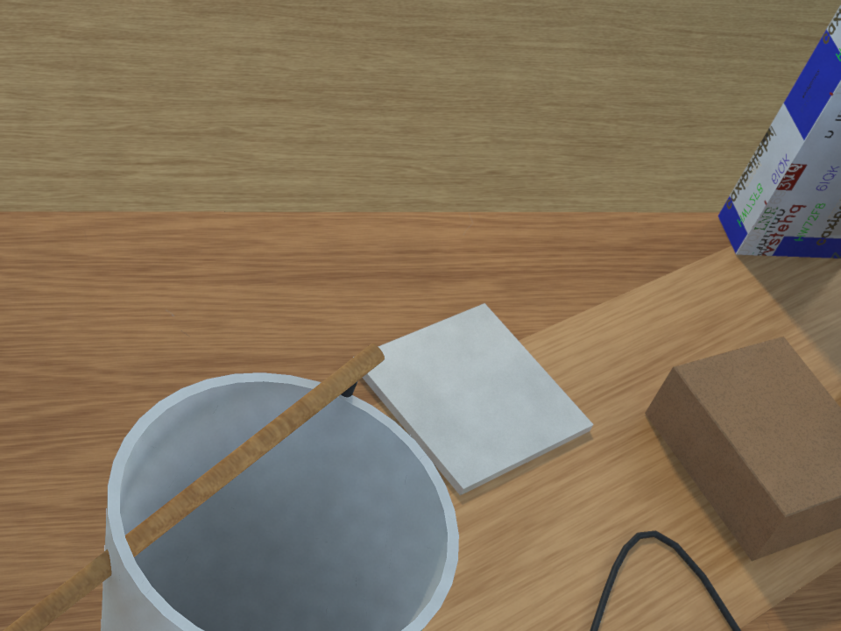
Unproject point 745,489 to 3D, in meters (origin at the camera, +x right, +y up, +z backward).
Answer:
(0.177, -0.095, -0.889)

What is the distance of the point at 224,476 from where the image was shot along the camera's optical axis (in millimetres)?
413

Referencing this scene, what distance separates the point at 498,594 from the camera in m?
0.83

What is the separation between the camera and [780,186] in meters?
1.03

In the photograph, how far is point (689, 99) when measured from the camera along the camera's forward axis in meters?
2.77

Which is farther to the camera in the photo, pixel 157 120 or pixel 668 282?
pixel 157 120

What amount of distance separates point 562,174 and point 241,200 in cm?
53.4

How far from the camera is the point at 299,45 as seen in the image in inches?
100.89

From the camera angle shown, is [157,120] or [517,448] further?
[157,120]

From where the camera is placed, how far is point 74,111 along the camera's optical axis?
91.03 inches

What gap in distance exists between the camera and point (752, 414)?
912mm

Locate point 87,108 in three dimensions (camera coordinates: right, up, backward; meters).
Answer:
(-0.474, 0.295, -2.325)

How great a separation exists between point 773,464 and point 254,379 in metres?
0.52

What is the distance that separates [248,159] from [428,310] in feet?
4.70

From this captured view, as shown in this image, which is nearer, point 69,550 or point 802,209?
point 69,550

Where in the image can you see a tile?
(474,398)

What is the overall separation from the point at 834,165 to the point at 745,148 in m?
1.73

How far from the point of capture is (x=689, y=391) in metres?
0.91
